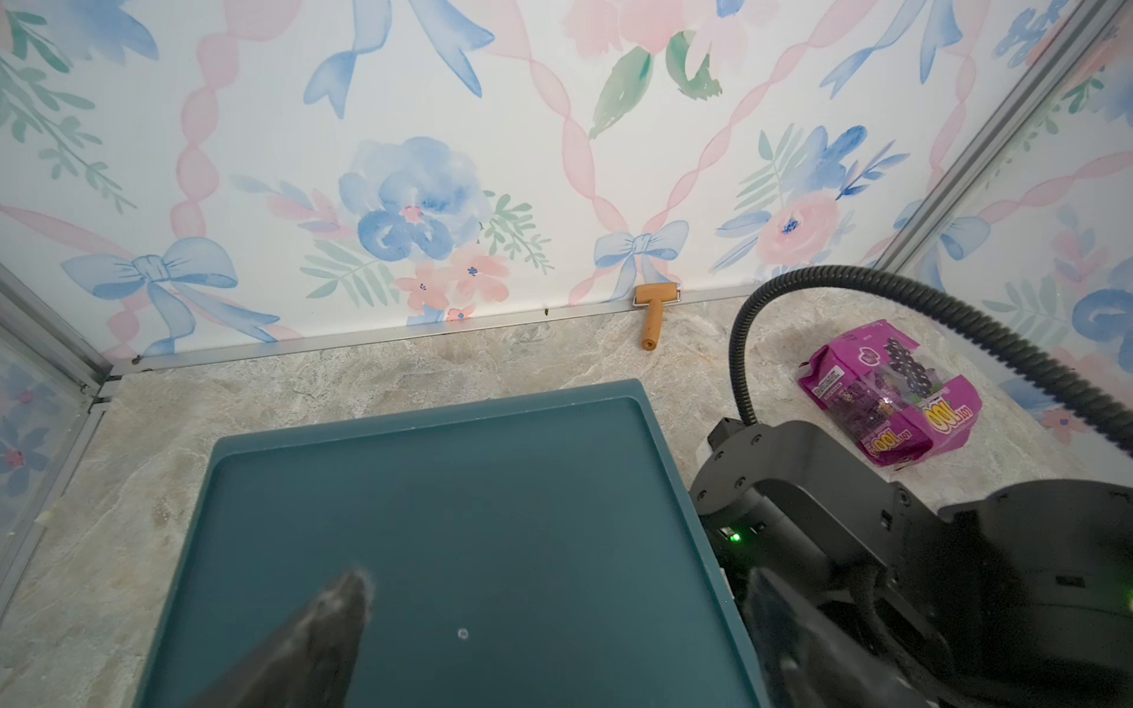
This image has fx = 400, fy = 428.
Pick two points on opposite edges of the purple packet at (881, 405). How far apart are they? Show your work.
Physical size ≈ 13.9 cm
Opposite edges: (851, 435), (932, 357)
Size in the image = sqrt((932 - 851)^2 + (435 - 357)^2) = 112 px
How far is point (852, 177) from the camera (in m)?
0.58
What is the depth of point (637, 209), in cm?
52.4
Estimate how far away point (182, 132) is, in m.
0.34
